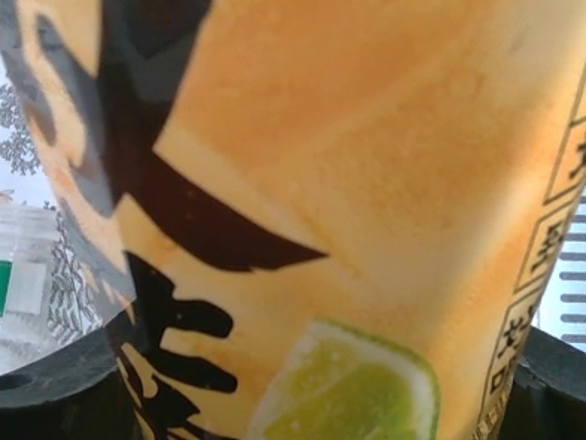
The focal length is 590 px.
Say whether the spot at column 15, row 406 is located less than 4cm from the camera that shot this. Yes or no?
no

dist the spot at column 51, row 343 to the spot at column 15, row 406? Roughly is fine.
about 29cm

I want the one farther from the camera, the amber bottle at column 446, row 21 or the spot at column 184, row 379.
the spot at column 184, row 379

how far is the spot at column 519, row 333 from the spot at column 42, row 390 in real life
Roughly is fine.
about 6cm

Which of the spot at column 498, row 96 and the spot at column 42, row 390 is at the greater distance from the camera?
the spot at column 42, row 390

